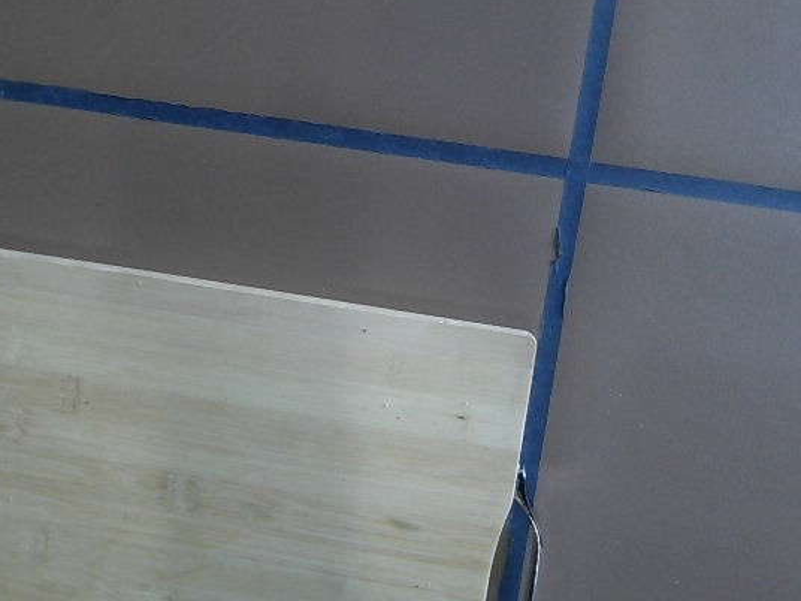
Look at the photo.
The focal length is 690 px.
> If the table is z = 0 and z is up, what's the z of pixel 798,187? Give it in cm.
It's 0.0 cm up.
